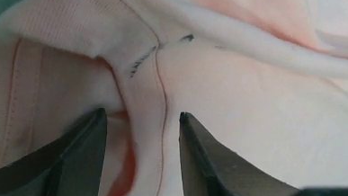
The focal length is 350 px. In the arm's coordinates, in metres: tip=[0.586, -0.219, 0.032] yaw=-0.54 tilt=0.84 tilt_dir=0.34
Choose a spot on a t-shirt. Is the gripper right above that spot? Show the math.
T-shirt: pixel (244, 92)
Where the gripper would land: (130, 112)
Gap right in the picture ≈ 0.078 m
Gap up in the picture ≈ -0.006 m (measured in the arm's xy plane; from this camera angle, the point appears above the landing spot)
Picture right, in the arm's axes = (cos(yaw), sin(yaw)) = (cos(-0.54), sin(-0.54)) = (0.858, -0.514)
Picture up, in the arm's axes = (-sin(yaw), cos(yaw)) = (0.514, 0.858)
Move = gap right * picture right + gap up * picture up = 0.078 * (0.858, -0.514) + (-0.006) * (0.514, 0.858) = (0.064, -0.045) m
New position = tip + move = (0.586, -0.219) + (0.064, -0.045) = (0.650, -0.264) m
Length of the move = sqrt(0.064^2 + (-0.045)^2) = 0.078 m
Lined up (within 0.02 m)? 0.078 >= 0.02, so no
